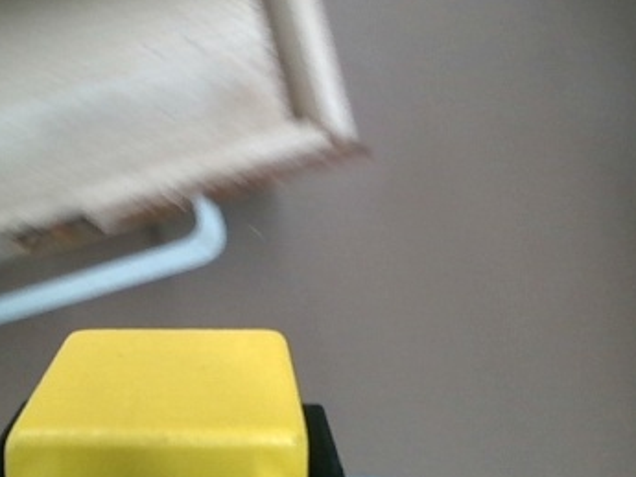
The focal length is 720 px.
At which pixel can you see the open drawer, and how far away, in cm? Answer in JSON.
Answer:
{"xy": [6, 153], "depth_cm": 38.2}

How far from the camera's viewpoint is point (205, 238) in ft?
1.386

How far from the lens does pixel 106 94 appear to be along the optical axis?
39.2cm

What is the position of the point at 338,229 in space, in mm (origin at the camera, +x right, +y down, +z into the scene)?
(15, -8, 567)

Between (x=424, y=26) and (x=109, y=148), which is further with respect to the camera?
(x=424, y=26)

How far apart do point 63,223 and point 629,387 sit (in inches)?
19.63

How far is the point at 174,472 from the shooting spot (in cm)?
11.6

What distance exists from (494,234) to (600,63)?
16.7 centimetres

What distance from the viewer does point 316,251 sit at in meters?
0.564

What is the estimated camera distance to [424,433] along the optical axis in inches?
23.57

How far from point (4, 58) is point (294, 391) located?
321mm

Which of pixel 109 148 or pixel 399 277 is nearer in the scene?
pixel 109 148

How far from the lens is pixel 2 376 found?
1.689ft

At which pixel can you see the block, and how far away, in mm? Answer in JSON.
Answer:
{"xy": [155, 466], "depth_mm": 115}

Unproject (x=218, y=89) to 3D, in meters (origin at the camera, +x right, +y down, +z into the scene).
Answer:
(-0.058, -0.087, 0.408)

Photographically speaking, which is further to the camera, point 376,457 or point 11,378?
point 376,457

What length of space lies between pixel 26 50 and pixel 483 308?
403mm

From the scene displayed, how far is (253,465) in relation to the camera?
0.118 meters

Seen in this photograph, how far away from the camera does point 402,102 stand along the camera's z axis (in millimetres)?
571
